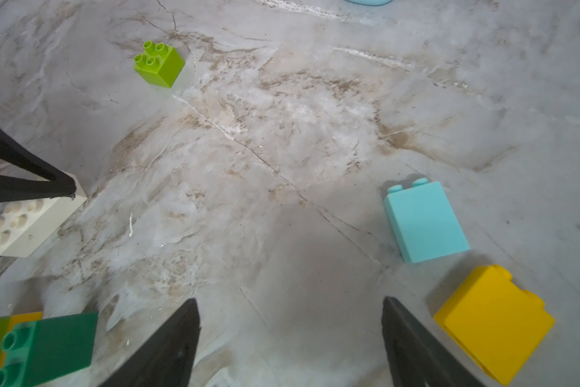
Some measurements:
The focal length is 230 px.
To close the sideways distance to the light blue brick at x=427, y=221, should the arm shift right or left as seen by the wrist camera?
right

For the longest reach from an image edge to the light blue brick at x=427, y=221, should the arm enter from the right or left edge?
left

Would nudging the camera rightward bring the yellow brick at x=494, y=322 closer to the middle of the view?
yes

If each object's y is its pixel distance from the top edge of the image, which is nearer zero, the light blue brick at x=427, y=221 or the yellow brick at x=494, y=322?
the light blue brick

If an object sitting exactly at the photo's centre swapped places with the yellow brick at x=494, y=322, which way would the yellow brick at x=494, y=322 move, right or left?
left

